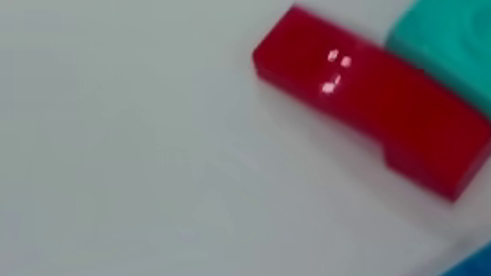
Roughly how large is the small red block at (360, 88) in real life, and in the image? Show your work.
Physical size ~ 4.9 cm
Endpoints: (274, 28), (478, 170)
Apparent size = sqrt((478 - 274)**2 + (170 - 28)**2) = 249 px
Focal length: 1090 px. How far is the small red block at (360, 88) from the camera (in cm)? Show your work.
Distance = focal length * physical size / apparent size = 1090 * 4.9 / 249 = 21.4 cm
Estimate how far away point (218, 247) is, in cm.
22.1
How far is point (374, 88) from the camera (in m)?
0.22
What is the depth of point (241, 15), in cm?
23.9
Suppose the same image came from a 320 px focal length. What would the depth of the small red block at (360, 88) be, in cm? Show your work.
Distance = focal length * physical size / apparent size = 320 * 4.9 / 249 = 6.3 cm
